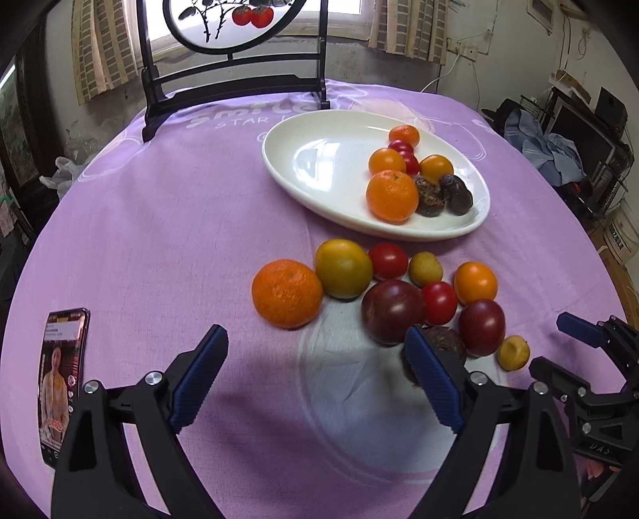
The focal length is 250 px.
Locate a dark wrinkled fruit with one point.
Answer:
(443, 343)

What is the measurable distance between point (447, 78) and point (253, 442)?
4.512ft

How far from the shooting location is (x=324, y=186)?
23.3 centimetres

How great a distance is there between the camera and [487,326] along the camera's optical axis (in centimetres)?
12.5

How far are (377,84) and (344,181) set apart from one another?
100.0 centimetres

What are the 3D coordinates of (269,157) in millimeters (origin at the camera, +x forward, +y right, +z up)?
(213, -43, 98)

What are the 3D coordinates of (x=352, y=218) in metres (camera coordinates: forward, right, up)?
(0.165, 0.025, 0.030)

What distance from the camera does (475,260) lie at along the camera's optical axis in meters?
0.194

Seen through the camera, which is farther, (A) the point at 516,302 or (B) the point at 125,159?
(B) the point at 125,159

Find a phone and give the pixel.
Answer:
[60, 383]

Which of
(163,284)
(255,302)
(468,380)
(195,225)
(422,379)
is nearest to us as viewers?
(468,380)

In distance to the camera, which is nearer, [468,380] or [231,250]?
[468,380]

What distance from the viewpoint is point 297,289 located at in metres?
0.138

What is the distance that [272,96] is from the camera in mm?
414

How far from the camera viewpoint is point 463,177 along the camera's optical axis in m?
0.253

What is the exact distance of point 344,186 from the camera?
23.5 cm

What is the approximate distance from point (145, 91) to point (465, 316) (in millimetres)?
581

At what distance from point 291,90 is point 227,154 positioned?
230 mm

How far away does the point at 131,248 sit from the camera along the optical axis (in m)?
0.185
